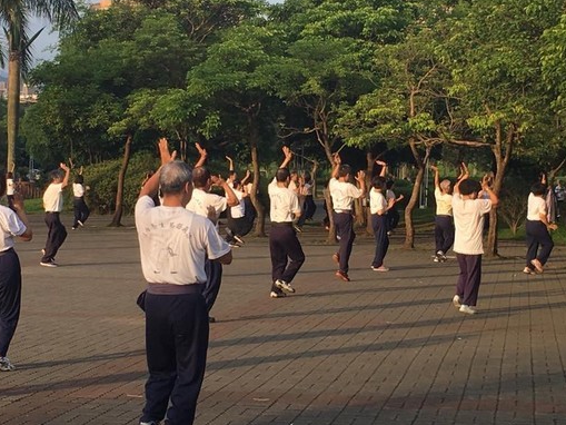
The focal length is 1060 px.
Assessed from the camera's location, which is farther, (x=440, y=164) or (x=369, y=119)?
(x=440, y=164)

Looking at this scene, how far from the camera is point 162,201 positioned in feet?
21.3

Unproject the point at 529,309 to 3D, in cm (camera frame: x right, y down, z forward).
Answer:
(321, 126, 1378)

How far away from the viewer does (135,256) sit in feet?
70.9

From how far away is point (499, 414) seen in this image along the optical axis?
7391 millimetres

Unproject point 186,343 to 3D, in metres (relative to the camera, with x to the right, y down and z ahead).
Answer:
(-0.58, 0.78, 6.29)

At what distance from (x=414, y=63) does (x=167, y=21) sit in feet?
32.7

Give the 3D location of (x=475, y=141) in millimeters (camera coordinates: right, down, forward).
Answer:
(4249, -1560, 23422)

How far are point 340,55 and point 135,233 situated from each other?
26.1 ft

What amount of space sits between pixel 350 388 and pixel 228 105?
67.3 feet

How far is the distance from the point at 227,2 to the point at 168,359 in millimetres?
34164

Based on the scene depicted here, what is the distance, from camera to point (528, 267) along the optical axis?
745 inches

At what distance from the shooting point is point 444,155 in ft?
125

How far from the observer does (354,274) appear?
18308 mm

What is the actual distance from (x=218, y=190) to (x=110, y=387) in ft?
93.7

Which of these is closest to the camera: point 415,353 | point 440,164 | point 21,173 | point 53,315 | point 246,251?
point 415,353

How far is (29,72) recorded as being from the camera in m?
33.2

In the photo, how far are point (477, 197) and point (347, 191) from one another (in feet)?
13.3

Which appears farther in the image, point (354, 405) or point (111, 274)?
point (111, 274)

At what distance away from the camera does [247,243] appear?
87.3 ft

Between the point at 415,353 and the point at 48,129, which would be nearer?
the point at 415,353

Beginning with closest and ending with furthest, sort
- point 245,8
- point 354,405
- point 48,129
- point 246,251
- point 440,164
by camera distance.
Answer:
point 354,405
point 246,251
point 48,129
point 245,8
point 440,164

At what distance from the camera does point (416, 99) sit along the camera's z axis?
23395 mm
